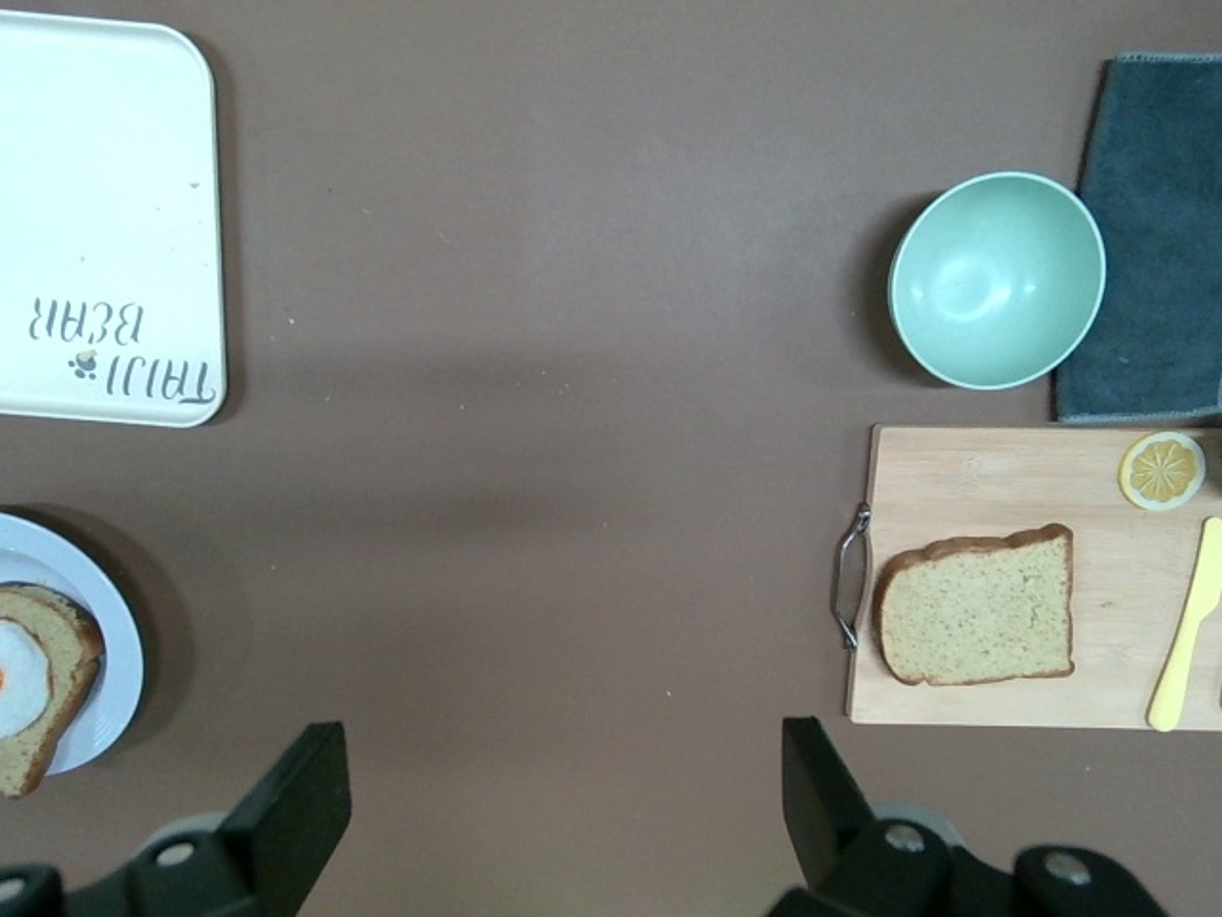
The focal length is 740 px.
Operator: Which image direction, right or left, takes a centred tool toward the plate near (x=35, y=554)?
Robot: left
Operator: If the robot shifts sideways to the camera's right, does it go toward or away from the plate near (x=35, y=554)?
Robot: away from
